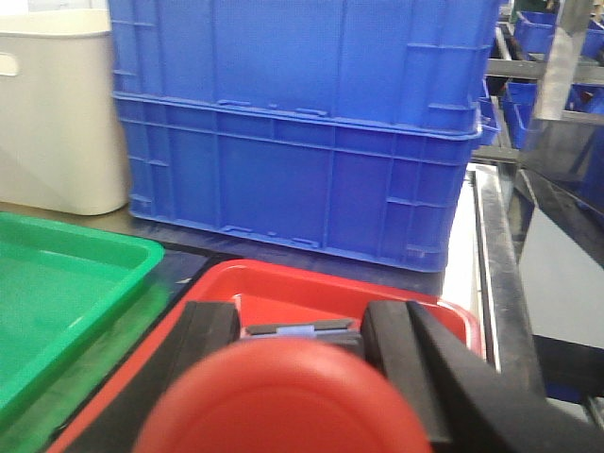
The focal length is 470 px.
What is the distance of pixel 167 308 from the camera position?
0.457 m

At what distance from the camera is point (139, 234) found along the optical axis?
0.583 meters

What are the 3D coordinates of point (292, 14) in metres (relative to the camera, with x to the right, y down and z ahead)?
(-0.010, -0.191, 0.452)

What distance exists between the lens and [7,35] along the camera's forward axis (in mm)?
510

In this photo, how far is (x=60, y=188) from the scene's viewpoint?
59.6 cm

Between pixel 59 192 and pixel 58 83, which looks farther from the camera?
pixel 59 192

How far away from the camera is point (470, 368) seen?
86 millimetres

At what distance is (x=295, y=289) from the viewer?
45.8 centimetres

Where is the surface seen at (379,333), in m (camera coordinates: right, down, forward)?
(0.017, 0.027, 0.104)

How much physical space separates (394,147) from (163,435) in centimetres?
43.1

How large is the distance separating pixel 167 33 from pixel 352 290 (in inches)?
13.06

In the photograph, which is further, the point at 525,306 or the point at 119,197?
the point at 119,197

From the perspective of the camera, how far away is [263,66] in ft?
1.581

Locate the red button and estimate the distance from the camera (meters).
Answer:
(273, 396), 0.068 meters

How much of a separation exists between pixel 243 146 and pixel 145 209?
171mm

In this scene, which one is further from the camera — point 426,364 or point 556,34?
point 556,34

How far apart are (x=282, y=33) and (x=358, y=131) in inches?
4.82

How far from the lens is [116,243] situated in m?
0.506
